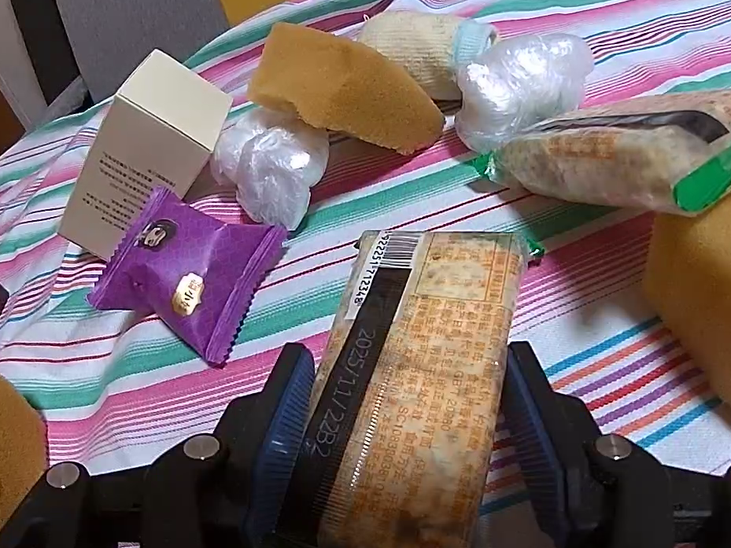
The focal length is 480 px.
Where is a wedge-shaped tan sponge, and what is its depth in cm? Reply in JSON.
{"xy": [326, 79], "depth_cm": 16.3}
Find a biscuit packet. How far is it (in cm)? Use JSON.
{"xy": [378, 515], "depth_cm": 8.5}
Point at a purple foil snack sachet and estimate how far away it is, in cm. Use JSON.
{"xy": [186, 266], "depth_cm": 14.7}
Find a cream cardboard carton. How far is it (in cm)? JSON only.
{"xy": [164, 121], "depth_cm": 17.3}
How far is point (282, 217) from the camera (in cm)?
17.9
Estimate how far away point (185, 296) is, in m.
0.14
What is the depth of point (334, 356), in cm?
11.5
